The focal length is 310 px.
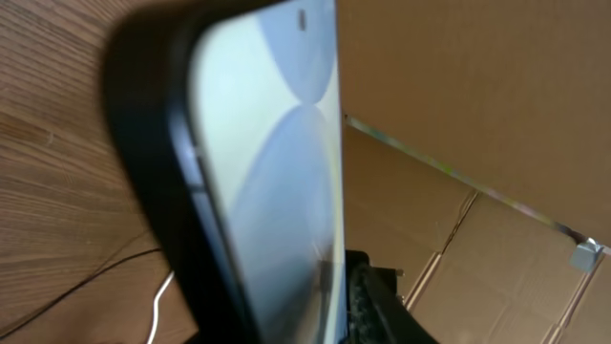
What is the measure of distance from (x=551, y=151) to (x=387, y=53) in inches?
12.72

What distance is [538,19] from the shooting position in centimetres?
32.4

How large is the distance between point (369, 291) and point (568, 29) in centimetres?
39.0

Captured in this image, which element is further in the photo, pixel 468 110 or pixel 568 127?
pixel 468 110

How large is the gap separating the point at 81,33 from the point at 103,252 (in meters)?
0.320

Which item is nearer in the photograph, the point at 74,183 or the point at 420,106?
the point at 74,183

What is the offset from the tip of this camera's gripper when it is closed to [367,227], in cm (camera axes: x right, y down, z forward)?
(18.6, 13.5, 85.3)

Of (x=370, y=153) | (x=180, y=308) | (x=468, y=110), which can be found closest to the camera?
(x=468, y=110)

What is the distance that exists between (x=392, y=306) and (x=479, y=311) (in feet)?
3.031

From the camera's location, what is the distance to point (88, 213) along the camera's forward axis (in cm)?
42.1

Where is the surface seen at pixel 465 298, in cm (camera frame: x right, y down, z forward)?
(42.7, 33.8, 82.7)

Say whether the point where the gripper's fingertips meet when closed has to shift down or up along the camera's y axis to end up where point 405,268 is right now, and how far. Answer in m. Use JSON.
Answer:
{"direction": "down", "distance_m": 0.240}

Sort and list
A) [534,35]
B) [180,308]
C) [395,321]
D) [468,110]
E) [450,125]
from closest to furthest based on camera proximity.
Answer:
[395,321]
[534,35]
[468,110]
[450,125]
[180,308]

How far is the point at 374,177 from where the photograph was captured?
3.238 feet

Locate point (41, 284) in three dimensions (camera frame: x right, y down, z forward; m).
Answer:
(-0.357, 0.150, 0.414)

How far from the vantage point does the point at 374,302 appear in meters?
0.071

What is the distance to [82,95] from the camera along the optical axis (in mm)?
344

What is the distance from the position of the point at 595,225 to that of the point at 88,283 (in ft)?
3.232

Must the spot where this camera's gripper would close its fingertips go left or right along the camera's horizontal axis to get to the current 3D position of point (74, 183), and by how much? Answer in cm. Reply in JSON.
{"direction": "left", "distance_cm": 28.9}

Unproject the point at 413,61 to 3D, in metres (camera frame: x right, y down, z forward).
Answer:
(0.181, -0.186, 0.519)

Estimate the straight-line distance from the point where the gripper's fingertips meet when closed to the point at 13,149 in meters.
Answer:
0.379

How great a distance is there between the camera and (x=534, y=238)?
82.4 cm

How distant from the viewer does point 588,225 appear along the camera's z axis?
2.246ft

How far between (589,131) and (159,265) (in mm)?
735

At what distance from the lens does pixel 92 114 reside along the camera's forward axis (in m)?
0.362

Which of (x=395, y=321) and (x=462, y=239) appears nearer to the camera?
(x=395, y=321)

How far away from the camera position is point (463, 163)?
791mm
